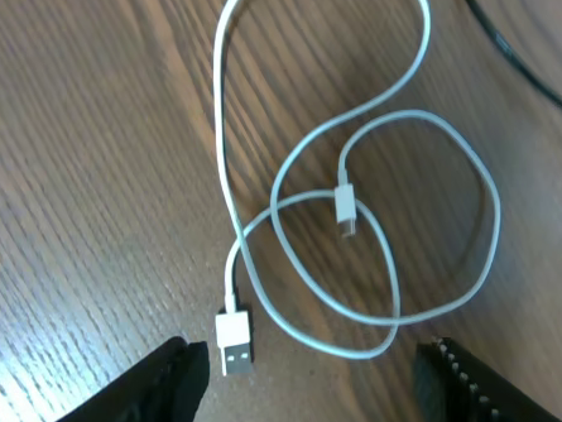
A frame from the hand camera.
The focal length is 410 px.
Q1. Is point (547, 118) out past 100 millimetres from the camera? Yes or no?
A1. yes

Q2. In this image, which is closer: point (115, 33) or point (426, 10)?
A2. point (115, 33)

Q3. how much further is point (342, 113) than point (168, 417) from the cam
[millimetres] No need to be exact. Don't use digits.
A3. one hundred forty-nine millimetres

